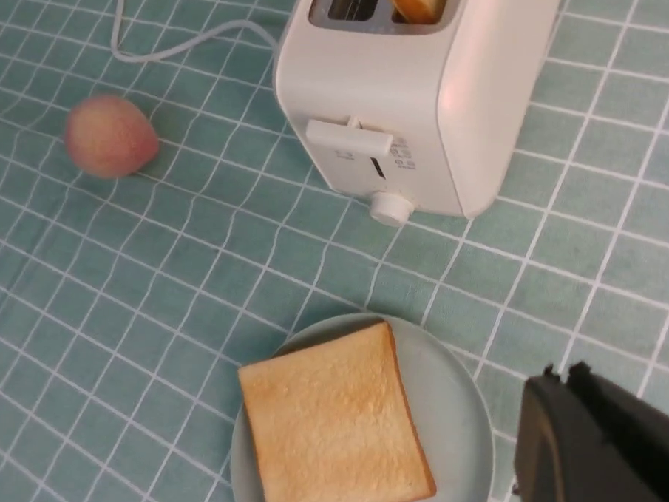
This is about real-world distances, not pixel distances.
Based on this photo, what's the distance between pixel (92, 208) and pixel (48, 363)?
159 mm
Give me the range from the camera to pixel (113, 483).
542 mm
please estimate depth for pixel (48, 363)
613 mm
